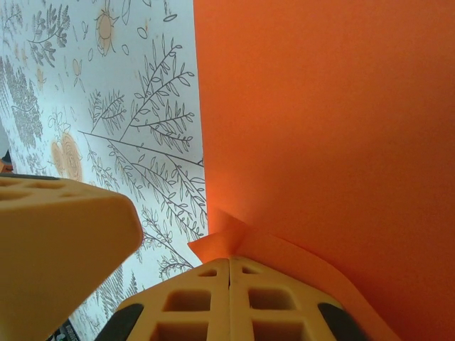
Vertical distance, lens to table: 2.3 inches
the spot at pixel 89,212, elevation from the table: 1.5 inches
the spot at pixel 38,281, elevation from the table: 2.1 inches
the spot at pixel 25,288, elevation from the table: 2.2 inches
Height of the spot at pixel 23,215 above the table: 2.0 inches
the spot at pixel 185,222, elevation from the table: 0.0 inches
